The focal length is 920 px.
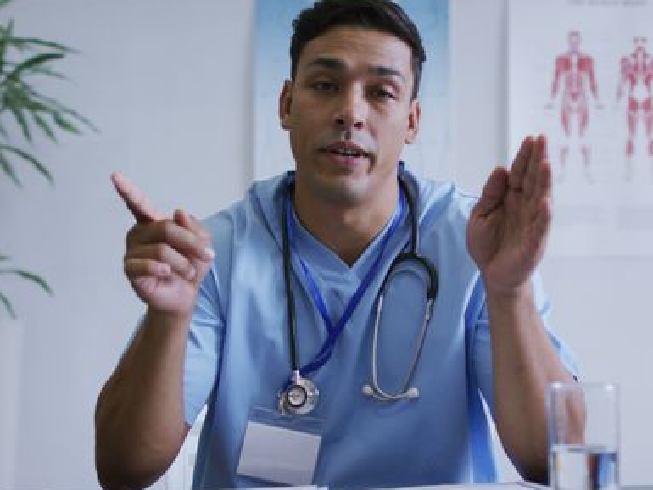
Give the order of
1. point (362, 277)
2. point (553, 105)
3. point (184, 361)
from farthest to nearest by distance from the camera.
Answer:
point (553, 105) > point (362, 277) > point (184, 361)

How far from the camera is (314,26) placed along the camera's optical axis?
4.92ft

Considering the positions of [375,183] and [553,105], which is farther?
[553,105]

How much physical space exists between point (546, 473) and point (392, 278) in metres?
0.37

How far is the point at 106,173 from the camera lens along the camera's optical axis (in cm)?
274

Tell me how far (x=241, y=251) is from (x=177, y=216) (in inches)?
15.4

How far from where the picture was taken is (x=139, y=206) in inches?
41.1

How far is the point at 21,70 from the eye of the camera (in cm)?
253

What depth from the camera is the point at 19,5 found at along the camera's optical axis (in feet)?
9.01

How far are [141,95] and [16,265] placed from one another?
621 millimetres

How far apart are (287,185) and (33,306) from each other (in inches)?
57.6

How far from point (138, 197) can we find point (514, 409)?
0.55m

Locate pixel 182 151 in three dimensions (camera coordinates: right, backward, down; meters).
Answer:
(-0.43, -2.73, -0.28)

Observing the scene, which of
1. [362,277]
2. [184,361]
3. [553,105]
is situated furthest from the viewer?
[553,105]

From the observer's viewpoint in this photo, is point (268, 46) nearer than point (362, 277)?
No

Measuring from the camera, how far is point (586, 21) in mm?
2695

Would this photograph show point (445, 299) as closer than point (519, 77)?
Yes

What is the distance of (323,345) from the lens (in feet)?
4.44

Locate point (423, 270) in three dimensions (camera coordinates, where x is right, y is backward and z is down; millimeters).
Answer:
(148, -1394, 39)

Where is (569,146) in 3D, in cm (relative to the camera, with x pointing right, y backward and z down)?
(72, -269, -29)

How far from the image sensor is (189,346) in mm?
1323

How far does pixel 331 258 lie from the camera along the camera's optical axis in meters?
1.44

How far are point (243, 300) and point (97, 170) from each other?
1487 mm
